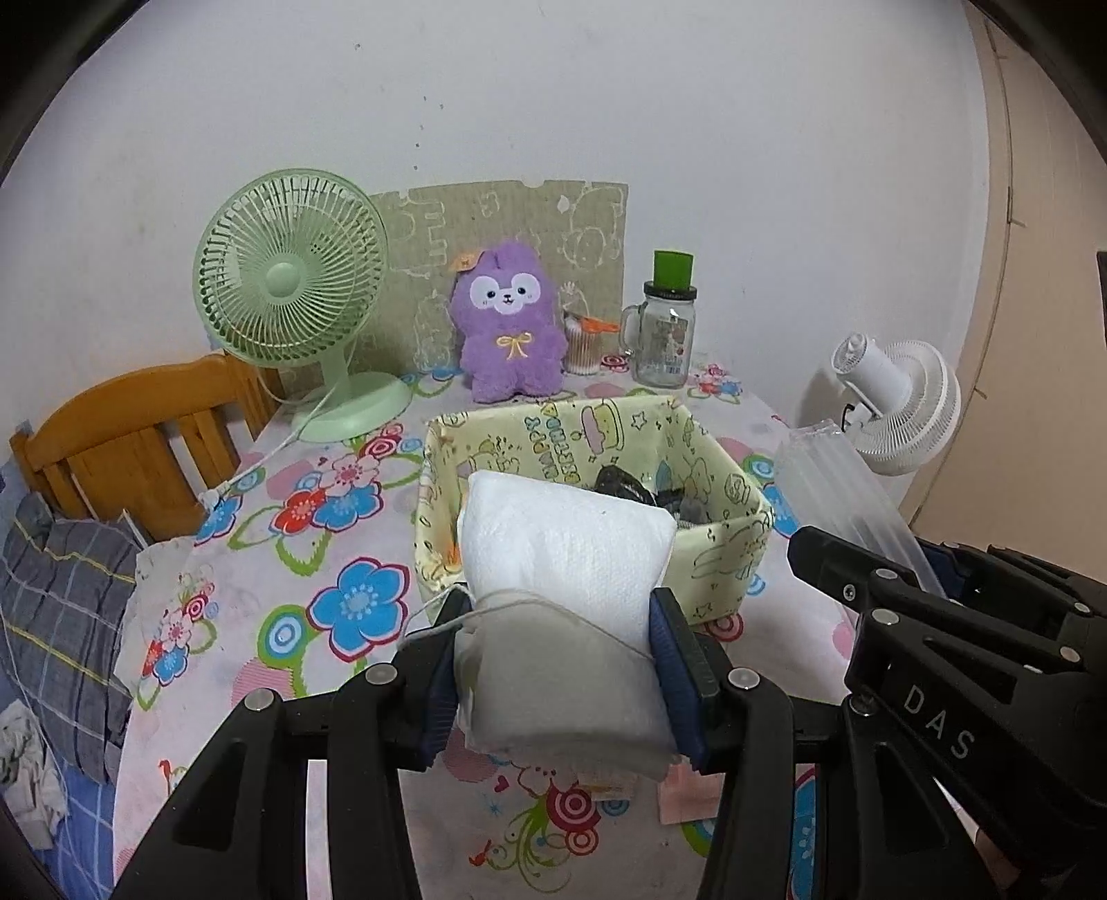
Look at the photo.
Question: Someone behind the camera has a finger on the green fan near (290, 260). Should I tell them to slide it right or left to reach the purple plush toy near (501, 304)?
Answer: Right.

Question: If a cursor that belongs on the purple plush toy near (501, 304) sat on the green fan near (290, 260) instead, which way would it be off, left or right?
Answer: Left.

